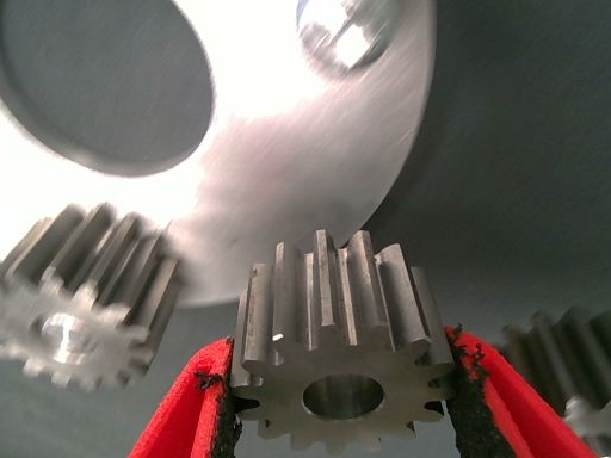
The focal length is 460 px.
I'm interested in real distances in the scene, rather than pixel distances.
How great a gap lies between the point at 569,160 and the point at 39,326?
132 millimetres

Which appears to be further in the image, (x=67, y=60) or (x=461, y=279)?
(x=461, y=279)

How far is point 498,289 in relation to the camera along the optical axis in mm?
136

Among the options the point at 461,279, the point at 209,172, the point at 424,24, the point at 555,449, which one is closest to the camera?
the point at 555,449

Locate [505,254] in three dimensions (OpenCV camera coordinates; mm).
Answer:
(56, 7, 128)

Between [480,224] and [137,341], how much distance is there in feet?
0.301

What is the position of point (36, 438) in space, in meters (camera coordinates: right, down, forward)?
(-0.126, 0.098, 0.213)

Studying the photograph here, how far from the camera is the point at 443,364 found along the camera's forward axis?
0.260 feet

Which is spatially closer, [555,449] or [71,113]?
[555,449]

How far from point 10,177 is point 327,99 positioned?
83 mm

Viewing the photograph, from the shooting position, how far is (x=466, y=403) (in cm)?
8.0

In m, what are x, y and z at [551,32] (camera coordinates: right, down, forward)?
(0.050, -0.040, 0.092)

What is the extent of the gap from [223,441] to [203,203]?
60 mm

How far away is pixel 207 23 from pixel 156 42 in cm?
1.6

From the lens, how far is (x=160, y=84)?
0.104 meters

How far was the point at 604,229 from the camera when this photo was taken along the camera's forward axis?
121mm

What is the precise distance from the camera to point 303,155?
4.14 inches

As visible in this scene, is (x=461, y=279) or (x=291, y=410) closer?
(x=291, y=410)

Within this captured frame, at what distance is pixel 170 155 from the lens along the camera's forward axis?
0.374 ft

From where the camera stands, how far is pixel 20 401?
0.194 metres

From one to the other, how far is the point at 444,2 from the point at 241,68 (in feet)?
0.139

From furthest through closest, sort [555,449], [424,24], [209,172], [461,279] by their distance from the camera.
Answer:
[461,279]
[209,172]
[424,24]
[555,449]

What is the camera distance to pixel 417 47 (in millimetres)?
89
